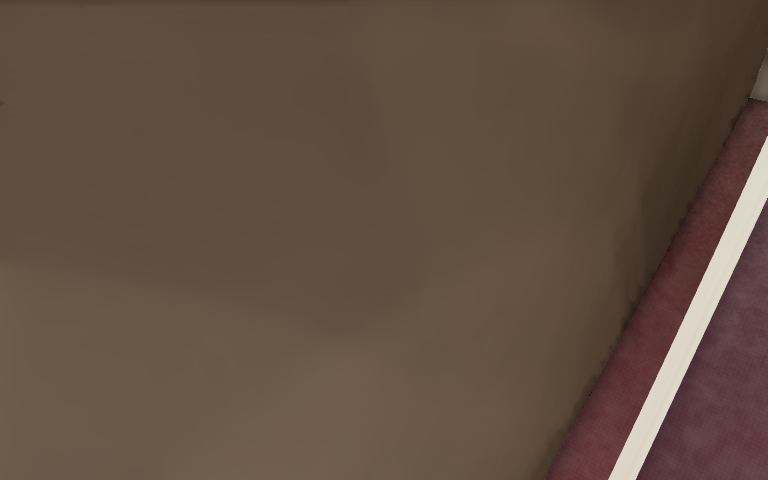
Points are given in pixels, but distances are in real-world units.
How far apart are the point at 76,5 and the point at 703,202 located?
1.691m

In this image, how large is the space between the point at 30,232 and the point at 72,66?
0.147 ft

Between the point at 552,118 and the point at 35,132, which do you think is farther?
the point at 552,118

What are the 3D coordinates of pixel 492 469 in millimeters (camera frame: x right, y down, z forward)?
(139, 294, 769)

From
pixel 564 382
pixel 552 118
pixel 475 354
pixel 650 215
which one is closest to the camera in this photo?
pixel 552 118

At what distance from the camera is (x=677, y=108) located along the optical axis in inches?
33.99

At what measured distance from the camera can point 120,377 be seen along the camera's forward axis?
202 millimetres

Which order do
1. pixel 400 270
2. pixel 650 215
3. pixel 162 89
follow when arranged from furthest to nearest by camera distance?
1. pixel 650 215
2. pixel 400 270
3. pixel 162 89

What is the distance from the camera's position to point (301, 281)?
26.7cm

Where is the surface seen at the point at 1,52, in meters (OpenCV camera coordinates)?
(-0.087, -0.043, 0.137)

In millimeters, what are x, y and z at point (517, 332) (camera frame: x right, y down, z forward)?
(135, 94, 609)

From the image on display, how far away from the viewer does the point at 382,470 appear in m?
0.442

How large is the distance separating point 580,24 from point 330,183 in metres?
0.266

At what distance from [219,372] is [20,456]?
0.252ft

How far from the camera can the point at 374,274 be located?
31.9 centimetres

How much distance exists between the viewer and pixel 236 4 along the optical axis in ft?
0.602

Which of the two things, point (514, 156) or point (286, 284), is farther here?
point (514, 156)

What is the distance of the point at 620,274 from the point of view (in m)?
1.023

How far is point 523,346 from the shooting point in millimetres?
653

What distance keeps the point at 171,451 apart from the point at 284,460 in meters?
0.090

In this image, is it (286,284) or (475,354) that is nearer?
(286,284)

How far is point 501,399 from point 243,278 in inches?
19.44

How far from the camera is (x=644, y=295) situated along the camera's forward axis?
144.6 cm
